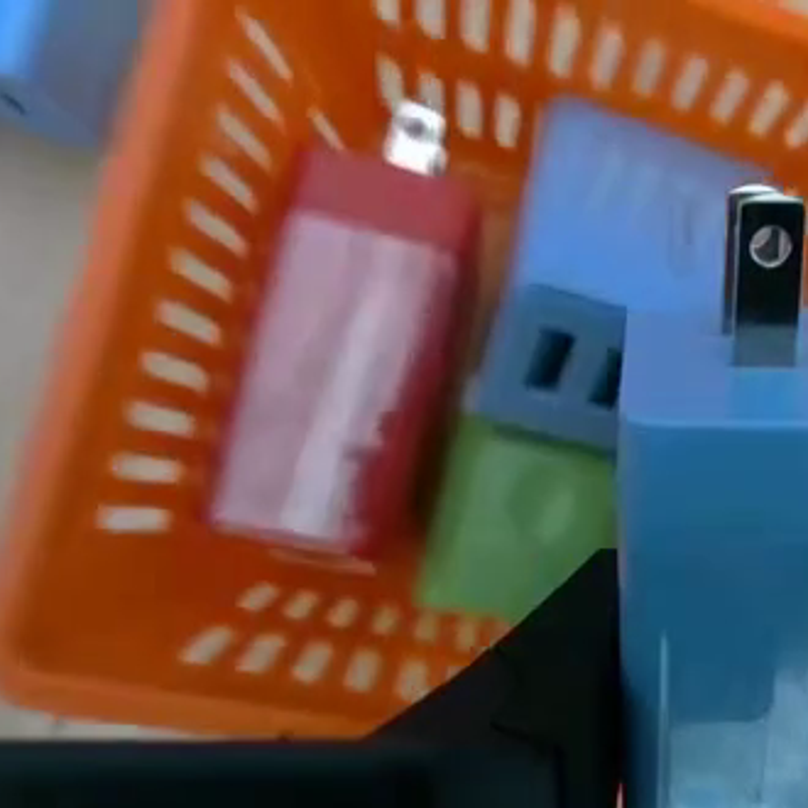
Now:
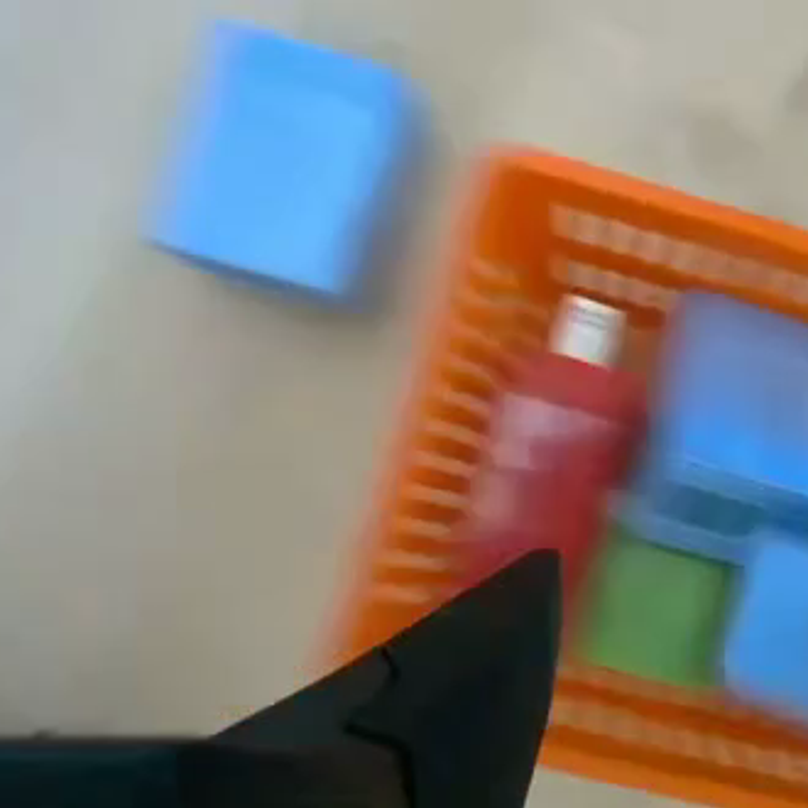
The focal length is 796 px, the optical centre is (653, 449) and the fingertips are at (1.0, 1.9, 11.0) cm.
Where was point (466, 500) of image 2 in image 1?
[224, 381]
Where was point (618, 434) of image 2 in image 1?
[452, 279]
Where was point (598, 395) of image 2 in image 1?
[420, 216]
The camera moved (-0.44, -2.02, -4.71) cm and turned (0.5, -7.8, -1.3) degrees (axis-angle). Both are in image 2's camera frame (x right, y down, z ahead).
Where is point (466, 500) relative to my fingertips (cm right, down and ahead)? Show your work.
Match in image 1: (224, 381)
Lens distortion: small
With the camera's turn undone = (224, 381) rotated by (-0.5, 7.8, 1.3) degrees = (357, 384)
Parallax in y = 384 - 500 = -116 px
Pixels from centre = 384 - 449 = -65 px
Depth = (focal length * move down - pixels from centre * move ahead) / parallax = (796 * (-2.02) - (-65) * (-4.71)) / (-116) = (-1607.92 - 306.15) / (-116) = -1914.07 / (-116) = 16.5 cm
Right of the camera = (x - centre x) * depth / focal length = (466 - 653) * 16.5 / 796 = -3.9 cm
Down from the camera = (y - centre y) * depth / focal length = (500 - 449) * 16.5 / 796 = 1.1 cm
Offset = (right, down, depth) - fingertips = (-3.9, 1.1, 16.5) - (1.0, 1.9, 11.0) = (-4.9, -0.8, 5.5) cm
If I closed now, would that point be between the fingertips? no
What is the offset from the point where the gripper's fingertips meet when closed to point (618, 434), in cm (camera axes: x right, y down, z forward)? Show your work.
Match in image 1: (452, 279)
Lens distortion: small
With the camera's turn undone = (452, 279) rotated by (-0.5, 7.8, 1.3) degrees = (568, 287)
Parallax in y = 287 - 434 = -147 px
Pixels from centre = 287 - 449 = -162 px
Depth = (focal length * move down - pixels from centre * move ahead) / parallax = (796 * (-2.02) - (-162) * (-4.71)) / (-147) = (-1607.92 - 763.02) / (-147) = -2370.94 / (-147) = 16.1 cm
Right of the camera = (x - centre x) * depth / focal length = (618 - 653) * 16.1 / 796 = -0.7 cm
Down from the camera = (y - centre y) * depth / focal length = (434 - 449) * 16.1 / 796 = -0.3 cm
Offset = (right, down, depth) - fingertips = (-0.7, -0.3, 16.1) - (1.0, 1.9, 11.0) = (-1.7, -2.2, 5.1) cm
If I closed now, would that point be between the fingertips? no
